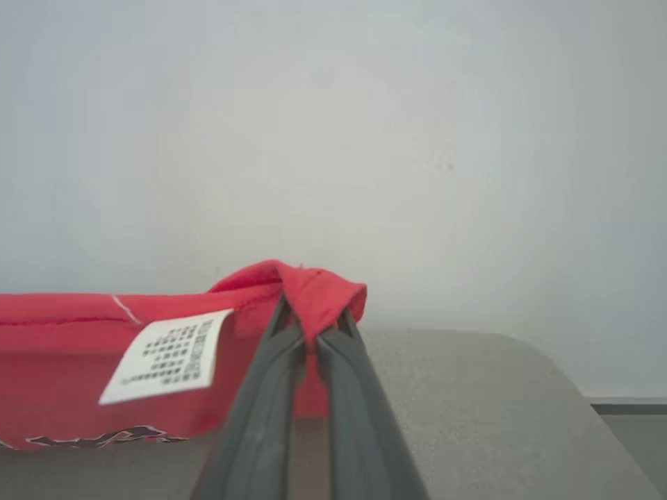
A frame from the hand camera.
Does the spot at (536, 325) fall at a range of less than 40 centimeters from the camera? Nope.
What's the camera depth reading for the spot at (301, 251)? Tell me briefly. Its depth is about 58.9 centimeters.
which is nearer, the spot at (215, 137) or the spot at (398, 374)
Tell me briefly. The spot at (398, 374) is the nearer one.
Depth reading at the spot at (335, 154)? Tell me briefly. About 52.8 centimeters from the camera.
